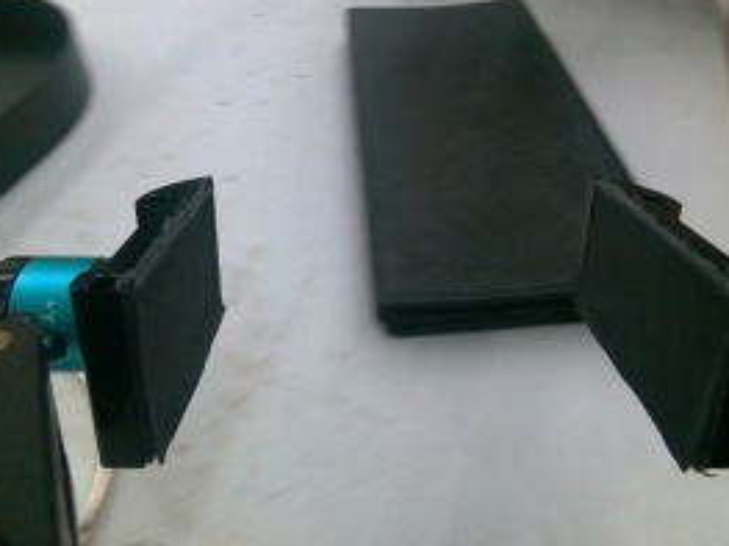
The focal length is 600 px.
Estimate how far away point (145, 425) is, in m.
0.076
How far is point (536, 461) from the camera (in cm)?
15.8
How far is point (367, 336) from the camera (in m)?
0.188
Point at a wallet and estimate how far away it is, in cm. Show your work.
Position in the image: (486, 151)
Opposite edges: (364, 174), (612, 150)
Span in the image = √((612 − 364)² + (174 − 150)²) = 249 px
Actual span ≈ 9.2 cm
Distance = focal length × actual span ÷ span in the image = 600 × 9.2 ÷ 249 = 22.2 cm
